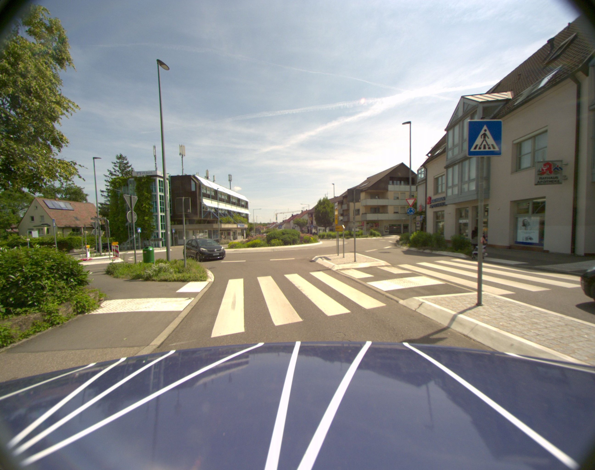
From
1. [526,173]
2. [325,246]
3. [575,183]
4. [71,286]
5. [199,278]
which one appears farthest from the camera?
[325,246]

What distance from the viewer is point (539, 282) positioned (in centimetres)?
590

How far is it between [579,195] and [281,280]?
41.3 feet

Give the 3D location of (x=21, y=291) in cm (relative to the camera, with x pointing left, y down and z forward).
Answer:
(443, 86, 334)

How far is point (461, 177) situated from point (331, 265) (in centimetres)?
1231

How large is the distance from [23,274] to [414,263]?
39.6 ft

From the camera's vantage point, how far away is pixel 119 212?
123 feet

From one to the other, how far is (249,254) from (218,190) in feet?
120

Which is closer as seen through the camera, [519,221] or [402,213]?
[519,221]

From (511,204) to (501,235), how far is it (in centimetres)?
186

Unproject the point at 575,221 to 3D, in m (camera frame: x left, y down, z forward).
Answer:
(-11.44, -0.65, 8.63)

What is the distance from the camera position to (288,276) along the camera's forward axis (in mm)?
8338

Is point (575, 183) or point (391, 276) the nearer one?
point (391, 276)

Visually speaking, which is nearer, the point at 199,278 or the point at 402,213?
the point at 199,278

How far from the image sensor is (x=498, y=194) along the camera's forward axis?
12480 mm

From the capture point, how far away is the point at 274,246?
71.1 ft

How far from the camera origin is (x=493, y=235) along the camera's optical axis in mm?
12845

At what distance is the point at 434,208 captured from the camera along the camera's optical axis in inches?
772

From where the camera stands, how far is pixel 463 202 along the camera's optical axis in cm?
1451

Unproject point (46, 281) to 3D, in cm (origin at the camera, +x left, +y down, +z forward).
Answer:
(450, 79, 372)

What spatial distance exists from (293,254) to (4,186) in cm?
1324

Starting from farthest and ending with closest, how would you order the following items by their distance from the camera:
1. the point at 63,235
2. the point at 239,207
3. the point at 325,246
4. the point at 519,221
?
the point at 239,207 → the point at 63,235 → the point at 325,246 → the point at 519,221

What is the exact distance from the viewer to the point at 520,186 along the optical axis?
11.1 metres
